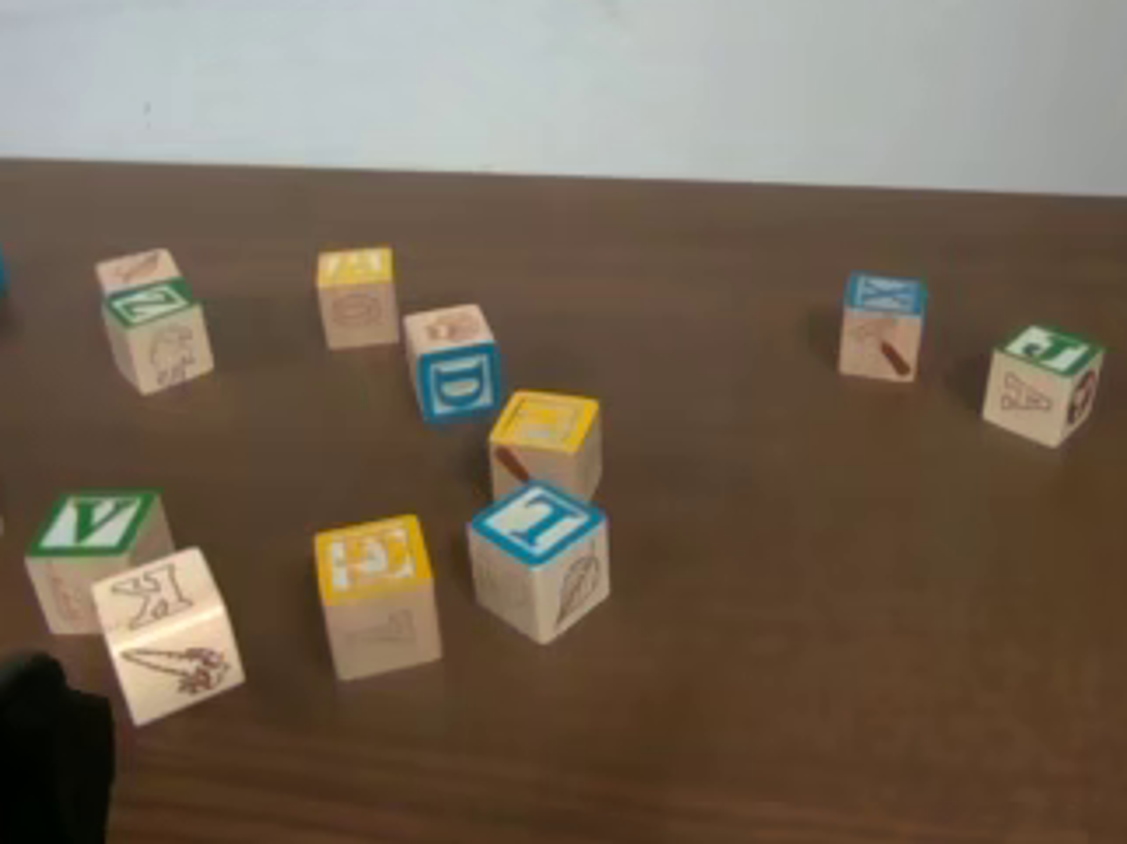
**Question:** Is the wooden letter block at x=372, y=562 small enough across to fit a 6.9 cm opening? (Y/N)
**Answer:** Y

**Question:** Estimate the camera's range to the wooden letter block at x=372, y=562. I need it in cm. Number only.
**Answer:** 32.7

